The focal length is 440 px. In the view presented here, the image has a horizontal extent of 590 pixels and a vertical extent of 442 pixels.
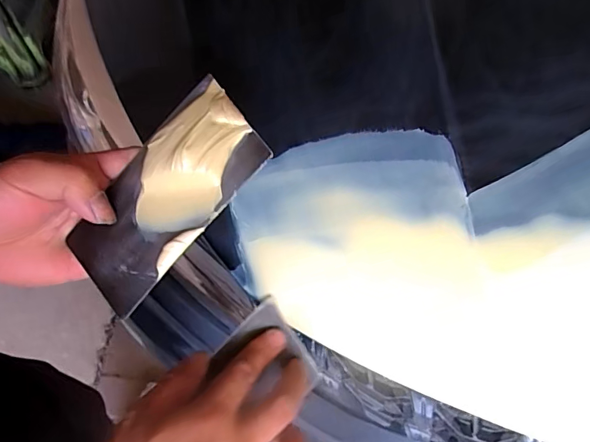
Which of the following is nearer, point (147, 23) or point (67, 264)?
point (67, 264)

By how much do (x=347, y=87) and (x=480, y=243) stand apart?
15.2cm

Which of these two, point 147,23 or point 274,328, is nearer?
point 274,328

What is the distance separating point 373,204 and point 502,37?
172mm

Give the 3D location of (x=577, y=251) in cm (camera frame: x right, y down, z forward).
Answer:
(19.6, 2.1, 30.8)

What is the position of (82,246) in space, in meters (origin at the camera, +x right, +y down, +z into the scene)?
(-0.133, 0.016, 0.276)

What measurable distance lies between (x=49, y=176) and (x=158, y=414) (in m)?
0.150

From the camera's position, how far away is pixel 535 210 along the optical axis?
12.33 inches

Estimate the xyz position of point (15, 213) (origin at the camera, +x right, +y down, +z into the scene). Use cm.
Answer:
(-15.8, -0.4, 25.0)

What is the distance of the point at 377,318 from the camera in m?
0.323

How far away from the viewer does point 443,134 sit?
0.325 m

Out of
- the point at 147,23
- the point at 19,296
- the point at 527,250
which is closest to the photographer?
the point at 527,250

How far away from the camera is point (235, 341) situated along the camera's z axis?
313mm

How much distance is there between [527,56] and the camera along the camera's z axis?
34.4 centimetres

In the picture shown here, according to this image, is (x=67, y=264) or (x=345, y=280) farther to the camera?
(x=345, y=280)

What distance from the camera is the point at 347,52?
34.8 cm

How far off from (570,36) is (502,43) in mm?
54

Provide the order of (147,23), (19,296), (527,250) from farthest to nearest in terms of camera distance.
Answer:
(19,296) → (147,23) → (527,250)

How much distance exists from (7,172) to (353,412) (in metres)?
0.460

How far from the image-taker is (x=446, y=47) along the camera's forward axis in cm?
33.8

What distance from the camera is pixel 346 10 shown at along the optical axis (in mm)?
358

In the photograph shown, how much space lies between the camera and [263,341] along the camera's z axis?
31.2cm

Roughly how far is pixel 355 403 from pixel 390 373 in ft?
0.776
